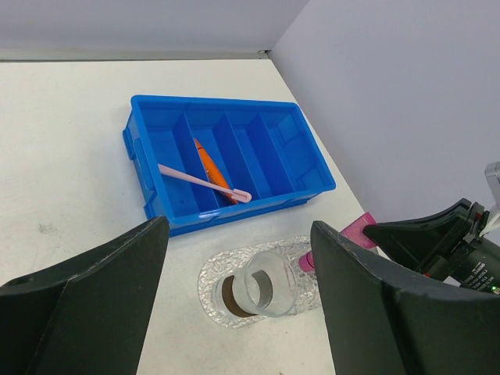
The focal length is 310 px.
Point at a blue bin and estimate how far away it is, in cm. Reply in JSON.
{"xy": [261, 144], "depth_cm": 60.8}
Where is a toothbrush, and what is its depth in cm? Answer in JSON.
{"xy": [240, 195], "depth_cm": 44.9}
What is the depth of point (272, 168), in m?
0.59
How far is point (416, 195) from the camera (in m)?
0.70
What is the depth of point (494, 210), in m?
0.32
